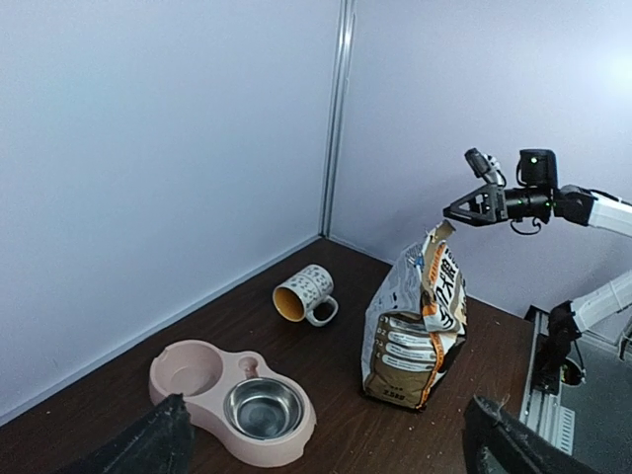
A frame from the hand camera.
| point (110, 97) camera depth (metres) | 0.429 |
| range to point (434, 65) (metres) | 0.746 |
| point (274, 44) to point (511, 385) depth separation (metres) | 0.098 |
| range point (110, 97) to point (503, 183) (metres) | 0.691 |
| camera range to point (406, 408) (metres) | 0.535 |
